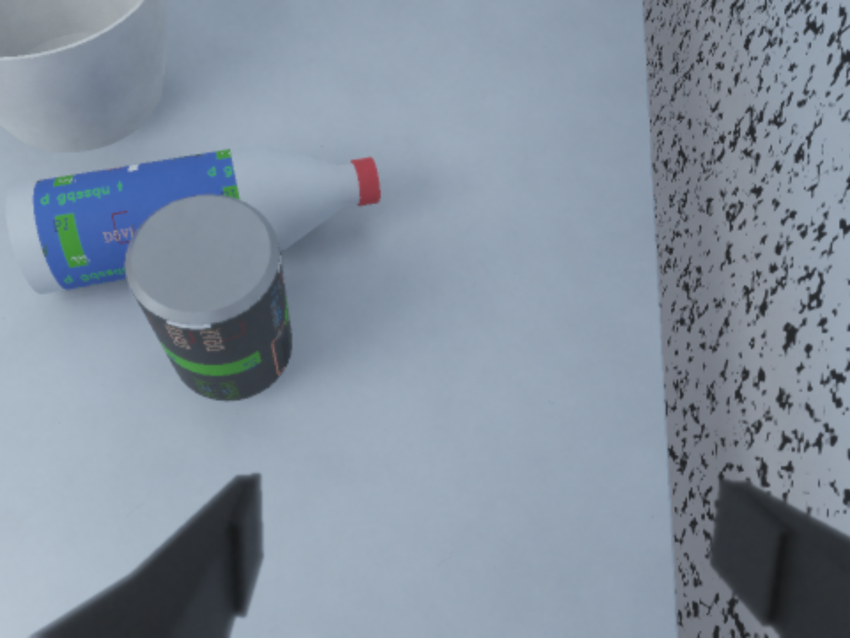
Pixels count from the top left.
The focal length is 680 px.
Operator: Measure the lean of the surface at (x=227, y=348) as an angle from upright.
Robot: 0 deg
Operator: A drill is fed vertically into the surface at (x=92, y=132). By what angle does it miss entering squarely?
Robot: 74 deg
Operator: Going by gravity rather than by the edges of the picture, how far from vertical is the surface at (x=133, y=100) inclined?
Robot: 15 deg
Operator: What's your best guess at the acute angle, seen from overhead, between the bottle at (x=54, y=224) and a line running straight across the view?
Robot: 16 deg
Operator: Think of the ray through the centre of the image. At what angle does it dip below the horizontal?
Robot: 62 deg
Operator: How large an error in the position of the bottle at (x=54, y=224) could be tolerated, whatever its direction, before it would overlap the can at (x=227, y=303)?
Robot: 1.1 centimeters
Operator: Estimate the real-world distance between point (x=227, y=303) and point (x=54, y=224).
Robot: 14.1 centimeters
